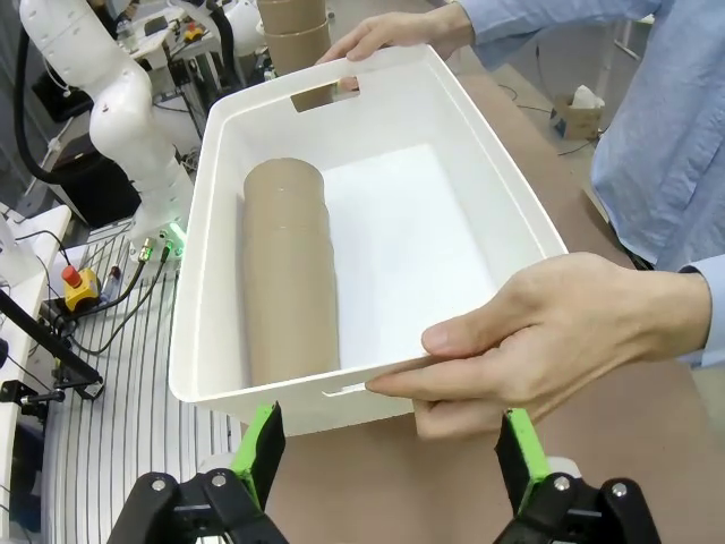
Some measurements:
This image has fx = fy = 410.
1. what depth is the point at (45, 248) at
In cm, please. Round it.
77 centimeters
2. Find the real distance, not the image one, between the point at (595, 54) and the point at (45, 248). In cm, please. Round it.
392 centimeters
3. How far away from the viewer does the point at (126, 82) sit in cm? Round it.
54 centimeters
4. Guess how far the point at (595, 54) is from the lens. In cm, please. Round it.
273 centimeters
5. Is the point at (110, 190) less than 100 centimeters from the camera? Reply YES or NO.
NO
